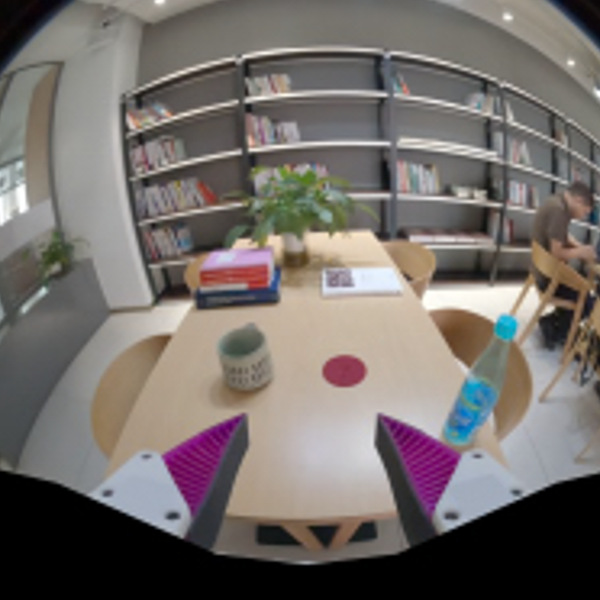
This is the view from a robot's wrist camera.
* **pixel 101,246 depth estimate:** 209.6 cm.
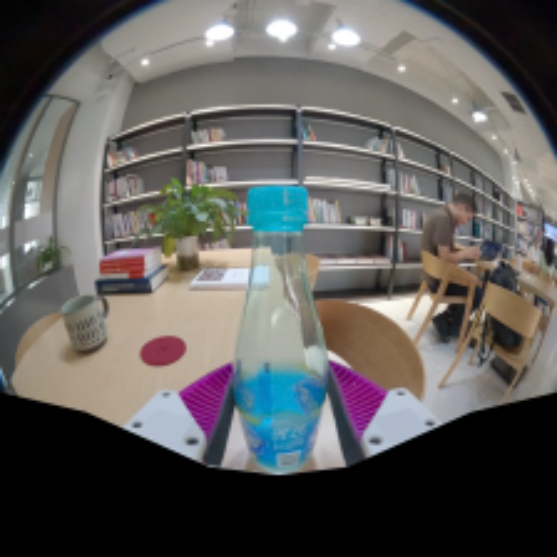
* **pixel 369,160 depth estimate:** 211.0 cm.
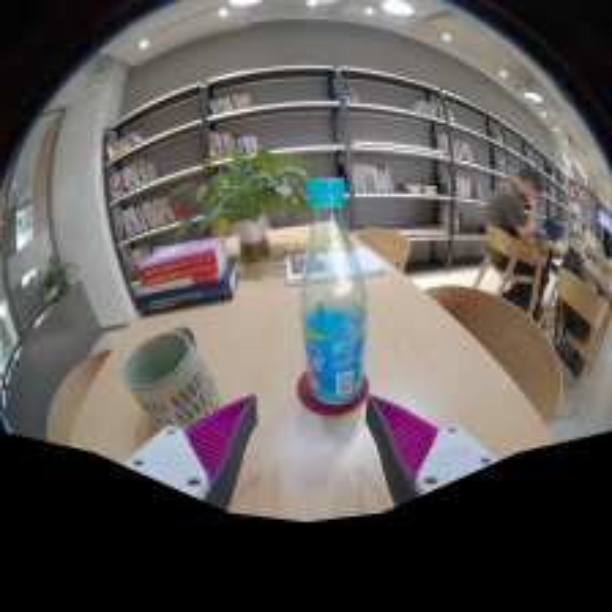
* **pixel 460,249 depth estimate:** 254.0 cm.
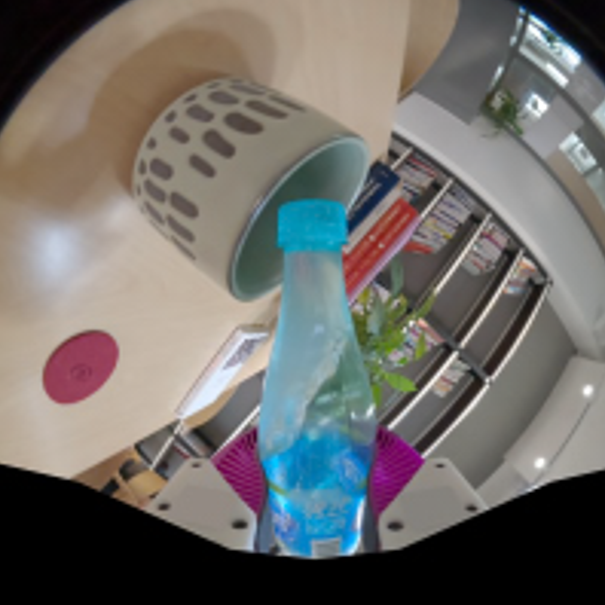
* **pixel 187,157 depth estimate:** 8.1 cm.
